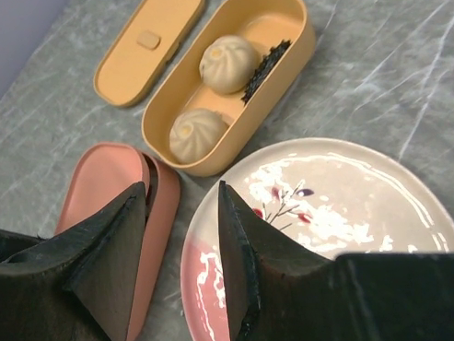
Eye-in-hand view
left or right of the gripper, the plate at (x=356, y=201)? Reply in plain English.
Looks like right.

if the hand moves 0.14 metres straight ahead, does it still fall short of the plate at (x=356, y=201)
No

